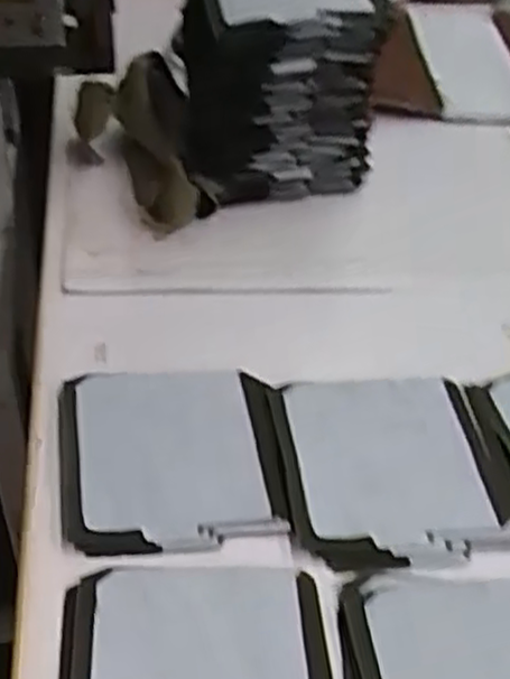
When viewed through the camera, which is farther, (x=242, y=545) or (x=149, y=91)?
(x=149, y=91)

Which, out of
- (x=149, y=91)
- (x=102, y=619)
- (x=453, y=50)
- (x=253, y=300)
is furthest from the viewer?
(x=453, y=50)

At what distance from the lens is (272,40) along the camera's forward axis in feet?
2.157

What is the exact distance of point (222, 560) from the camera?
45.0 cm

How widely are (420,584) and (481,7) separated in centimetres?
80.2

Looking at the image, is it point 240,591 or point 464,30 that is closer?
point 240,591

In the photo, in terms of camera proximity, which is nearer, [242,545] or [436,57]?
[242,545]

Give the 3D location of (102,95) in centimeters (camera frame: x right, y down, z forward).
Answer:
(-13.3, -20.3, 74.7)

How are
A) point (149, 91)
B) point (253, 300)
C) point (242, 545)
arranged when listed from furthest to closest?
point (149, 91)
point (253, 300)
point (242, 545)

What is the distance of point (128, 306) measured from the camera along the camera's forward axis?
60.6cm

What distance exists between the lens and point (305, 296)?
0.637 metres

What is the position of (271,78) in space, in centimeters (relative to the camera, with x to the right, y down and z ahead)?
(0.9, -18.9, 67.0)

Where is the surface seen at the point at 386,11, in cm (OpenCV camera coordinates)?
(9.1, -23.1, 67.1)

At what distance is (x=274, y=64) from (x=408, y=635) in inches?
17.04

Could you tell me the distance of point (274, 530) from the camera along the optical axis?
0.466 meters

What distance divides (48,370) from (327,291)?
21.9cm

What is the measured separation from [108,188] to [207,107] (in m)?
0.103

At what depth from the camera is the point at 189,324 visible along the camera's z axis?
1.967ft

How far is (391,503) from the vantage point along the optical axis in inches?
19.00

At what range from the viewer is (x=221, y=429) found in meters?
0.516

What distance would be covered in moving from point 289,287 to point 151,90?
212 mm

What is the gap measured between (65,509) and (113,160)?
1.257 feet

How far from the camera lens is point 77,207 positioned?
0.680 meters
